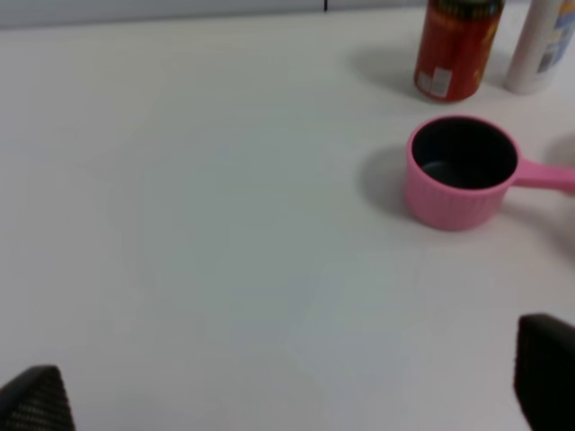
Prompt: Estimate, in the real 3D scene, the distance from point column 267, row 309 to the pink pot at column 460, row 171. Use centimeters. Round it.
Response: About 21 cm apart.

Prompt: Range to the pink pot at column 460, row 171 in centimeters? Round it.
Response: Somewhere near 48 cm.

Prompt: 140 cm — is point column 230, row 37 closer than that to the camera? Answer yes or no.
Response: yes

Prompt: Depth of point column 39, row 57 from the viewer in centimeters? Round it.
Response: That's 61 cm.

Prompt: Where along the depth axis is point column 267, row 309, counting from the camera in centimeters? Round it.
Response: Approximately 41 cm.

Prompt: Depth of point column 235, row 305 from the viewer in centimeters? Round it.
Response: Estimated at 41 cm.

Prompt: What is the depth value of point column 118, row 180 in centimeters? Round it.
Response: The depth is 49 cm.

